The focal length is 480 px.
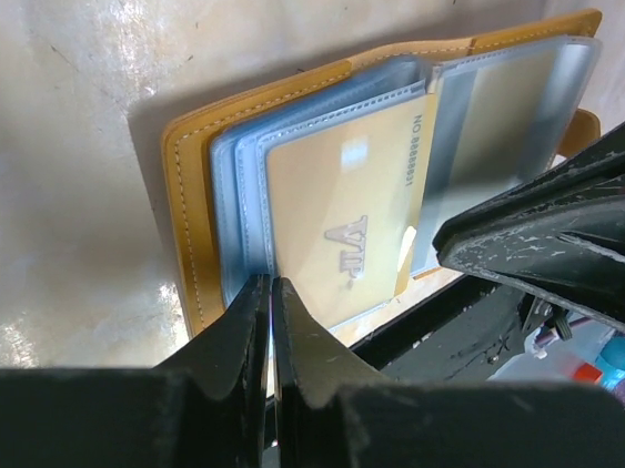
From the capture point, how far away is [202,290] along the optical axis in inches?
5.41

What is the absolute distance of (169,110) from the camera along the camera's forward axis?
108 millimetres

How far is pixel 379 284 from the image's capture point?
185 millimetres

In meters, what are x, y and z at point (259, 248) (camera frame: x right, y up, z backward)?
(-0.016, -0.004, -0.137)

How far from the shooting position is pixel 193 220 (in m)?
0.122

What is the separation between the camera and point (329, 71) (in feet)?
0.419

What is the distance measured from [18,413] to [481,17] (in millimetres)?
183

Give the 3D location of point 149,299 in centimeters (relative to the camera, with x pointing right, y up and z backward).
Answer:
(-4.6, -1.9, -13.1)

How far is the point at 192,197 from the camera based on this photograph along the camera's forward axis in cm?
11.8

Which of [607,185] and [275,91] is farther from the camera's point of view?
[607,185]

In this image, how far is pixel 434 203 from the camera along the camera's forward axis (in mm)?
179

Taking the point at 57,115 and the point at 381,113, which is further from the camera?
the point at 381,113

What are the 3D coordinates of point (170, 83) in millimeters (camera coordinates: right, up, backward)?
(-32, 34, -105)

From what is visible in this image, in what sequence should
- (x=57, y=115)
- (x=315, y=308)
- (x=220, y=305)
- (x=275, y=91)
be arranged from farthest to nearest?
(x=315, y=308)
(x=220, y=305)
(x=275, y=91)
(x=57, y=115)

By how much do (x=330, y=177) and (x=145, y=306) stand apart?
2.51 inches

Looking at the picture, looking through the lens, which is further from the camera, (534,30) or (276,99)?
(534,30)

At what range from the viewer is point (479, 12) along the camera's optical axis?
0.169 m

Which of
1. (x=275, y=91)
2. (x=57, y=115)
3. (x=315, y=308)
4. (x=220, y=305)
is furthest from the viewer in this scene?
(x=315, y=308)

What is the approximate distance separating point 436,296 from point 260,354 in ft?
0.717

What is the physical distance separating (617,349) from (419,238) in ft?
2.366

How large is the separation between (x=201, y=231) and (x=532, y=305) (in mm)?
318

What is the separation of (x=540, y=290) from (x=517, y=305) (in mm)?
209

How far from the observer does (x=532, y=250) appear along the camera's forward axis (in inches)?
6.38
